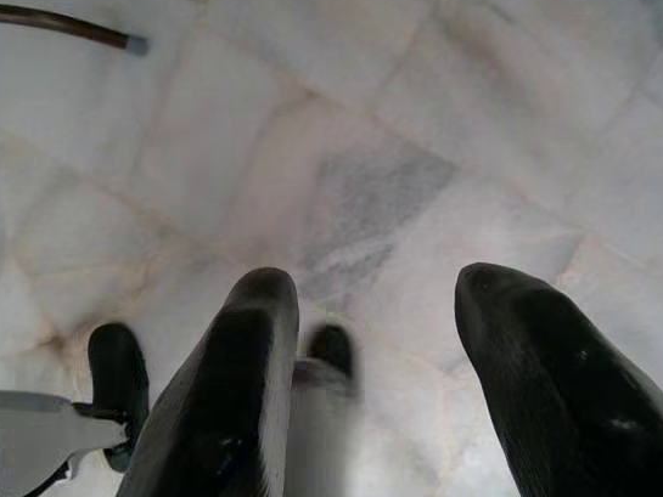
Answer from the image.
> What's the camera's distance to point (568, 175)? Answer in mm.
634 mm or so.
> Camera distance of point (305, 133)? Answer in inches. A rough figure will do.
Estimated at 26 in.
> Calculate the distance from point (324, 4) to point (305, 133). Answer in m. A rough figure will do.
They're about 0.18 m apart.
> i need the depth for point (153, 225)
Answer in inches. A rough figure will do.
The depth is 27 in.
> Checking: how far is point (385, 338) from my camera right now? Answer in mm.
Roughly 642 mm from the viewpoint.
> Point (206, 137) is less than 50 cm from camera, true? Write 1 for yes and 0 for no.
0
